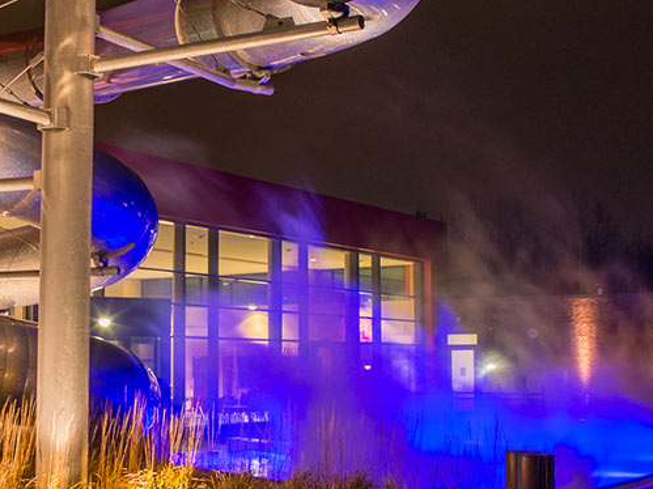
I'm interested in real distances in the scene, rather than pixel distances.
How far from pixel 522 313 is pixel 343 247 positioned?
28.0 feet

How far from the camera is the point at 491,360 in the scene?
35030 millimetres

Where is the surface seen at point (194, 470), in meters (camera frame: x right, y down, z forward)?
(-1.17, 1.98, 8.21)

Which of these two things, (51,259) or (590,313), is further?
(590,313)

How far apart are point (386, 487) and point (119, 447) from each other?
7.09 ft

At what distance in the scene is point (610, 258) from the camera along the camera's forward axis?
5544cm

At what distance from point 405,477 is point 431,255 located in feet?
83.4

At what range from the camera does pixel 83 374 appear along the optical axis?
685 centimetres

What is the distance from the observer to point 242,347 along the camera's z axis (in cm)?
2643

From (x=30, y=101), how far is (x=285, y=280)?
18247 mm

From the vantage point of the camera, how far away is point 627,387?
30.7 metres

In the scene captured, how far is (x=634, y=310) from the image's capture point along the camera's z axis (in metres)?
30.9

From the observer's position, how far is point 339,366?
2893cm

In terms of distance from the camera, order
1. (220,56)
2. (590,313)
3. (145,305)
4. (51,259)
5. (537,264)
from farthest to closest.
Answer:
(537,264) > (590,313) > (145,305) > (220,56) > (51,259)

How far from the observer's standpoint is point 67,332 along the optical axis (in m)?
6.84

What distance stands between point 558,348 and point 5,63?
1021 inches

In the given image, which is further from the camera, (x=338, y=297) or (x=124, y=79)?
(x=338, y=297)

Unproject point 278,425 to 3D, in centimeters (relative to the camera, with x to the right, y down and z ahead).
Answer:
(-53, 193, 1007)

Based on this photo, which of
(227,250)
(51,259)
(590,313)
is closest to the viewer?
(51,259)

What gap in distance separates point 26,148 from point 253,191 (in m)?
16.2

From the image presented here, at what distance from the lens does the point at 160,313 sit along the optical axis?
22.4 meters

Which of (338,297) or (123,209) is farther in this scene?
(338,297)

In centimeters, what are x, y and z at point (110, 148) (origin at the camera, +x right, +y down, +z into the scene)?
(-437, -195, 1873)
